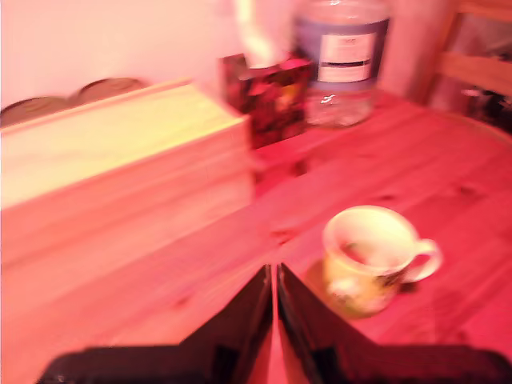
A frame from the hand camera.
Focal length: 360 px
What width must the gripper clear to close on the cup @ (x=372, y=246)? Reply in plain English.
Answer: The width of the cup @ (x=372, y=246) is 10.5 centimetres.
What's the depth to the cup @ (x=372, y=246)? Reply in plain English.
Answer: Measured from the camera, the cup @ (x=372, y=246) is 39.3 centimetres away.
